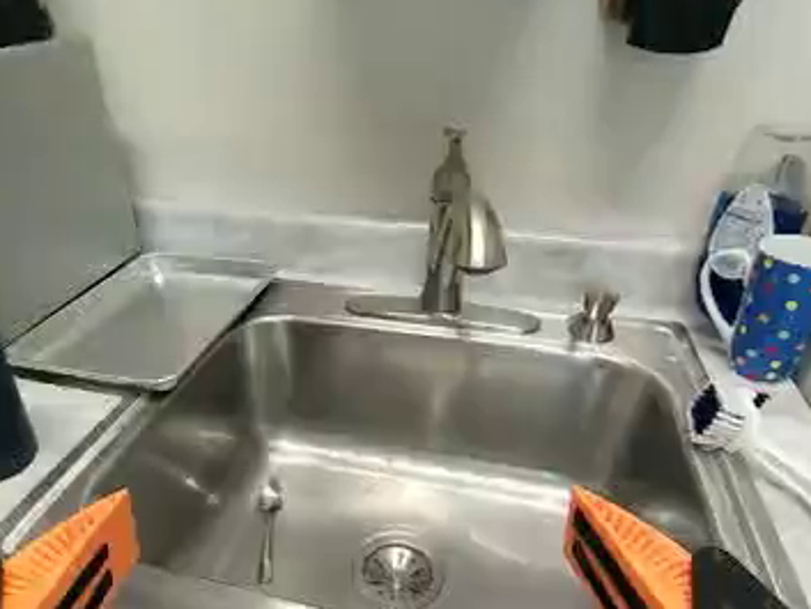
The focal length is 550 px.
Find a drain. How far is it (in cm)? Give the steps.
Position in the image: (398, 573)
Opposite edges: (362, 556), (438, 594)
Apparent size = √((438 − 362)² + (594 − 556)²) = 85 px
Real size ≈ 10.2 cm
Depth = focal length × real size ÷ apparent size = 550 × 10.2 ÷ 85 = 66.0 cm
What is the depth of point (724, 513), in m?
0.462
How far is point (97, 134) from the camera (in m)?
0.740
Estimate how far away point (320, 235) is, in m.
0.816
